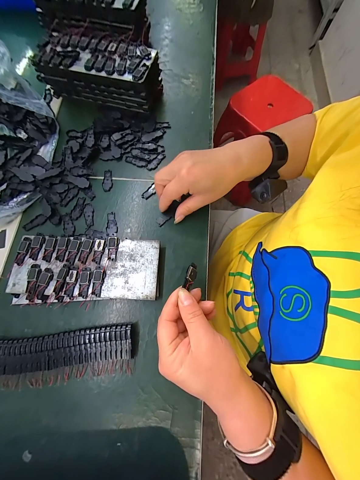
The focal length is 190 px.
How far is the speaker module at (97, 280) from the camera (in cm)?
24.4
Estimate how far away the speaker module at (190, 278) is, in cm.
21.7
